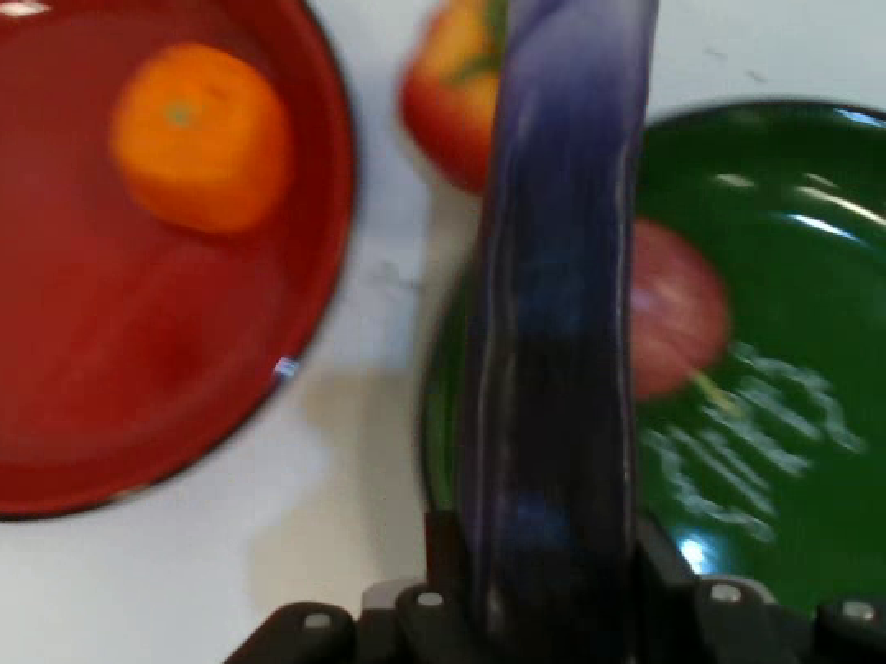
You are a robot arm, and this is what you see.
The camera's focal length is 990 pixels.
If something were placed exactly halfway between the eggplant located at <558, 331> and the orange located at <199, 135>, would it appear to the left of the eggplant located at <558, 331>? Answer: Yes
Moving sideways, through which edge could the green plate located at <806, 148> leave the frame only after the longer trip: right or left? Answer: Left
Which direction, left or right, must x grow across the image so that the eggplant located at <558, 331> gets a smaller x than the orange located at <199, 135>? Answer: Left
If the green plate located at <806, 148> were knocked straight sideways toward the farther of the photo's left and right edges, which edge would it head for, right or left? Answer: Left
If the camera may only move in a straight line, which of the eggplant located at <558, 331> or the orange located at <199, 135> is the longer trip to bump? Answer: The orange
Would the eggplant located at <558, 331> lead if the eggplant located at <558, 331> and the orange located at <199, 135> got reeled in toward the camera together? Answer: Yes
